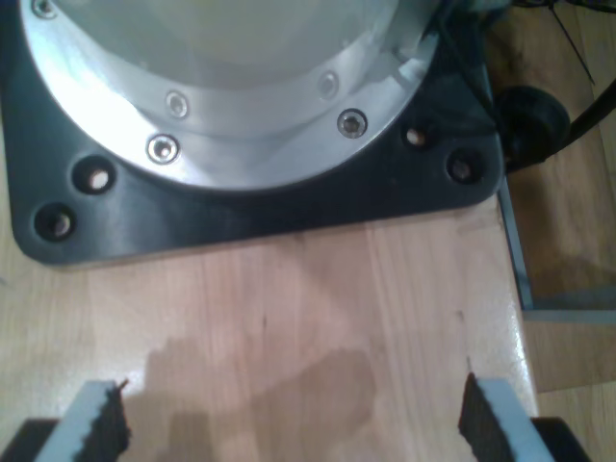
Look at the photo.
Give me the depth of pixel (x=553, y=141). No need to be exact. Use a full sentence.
In camera coordinates, pixel (x=553, y=141) has a depth of 7 in.

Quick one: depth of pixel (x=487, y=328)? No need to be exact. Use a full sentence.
The distance from the camera to pixel (x=487, y=328) comes out to 7 in.

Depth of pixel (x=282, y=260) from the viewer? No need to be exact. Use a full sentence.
From the look of it, pixel (x=282, y=260) is 7 in from the camera.

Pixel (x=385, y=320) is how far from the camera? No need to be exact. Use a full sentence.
From the look of it, pixel (x=385, y=320) is 7 in from the camera.

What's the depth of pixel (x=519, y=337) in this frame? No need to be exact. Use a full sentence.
The camera depth at pixel (x=519, y=337) is 7 in.

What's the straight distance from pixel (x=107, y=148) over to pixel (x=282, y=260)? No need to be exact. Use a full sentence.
The vector from pixel (x=107, y=148) to pixel (x=282, y=260) has a length of 2 in.

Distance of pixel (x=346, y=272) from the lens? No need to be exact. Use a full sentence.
The range from the camera to pixel (x=346, y=272) is 7 in.

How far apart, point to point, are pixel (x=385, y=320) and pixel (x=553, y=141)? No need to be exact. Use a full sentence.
Taking depth into account, pixel (x=385, y=320) and pixel (x=553, y=141) are 3 in apart.

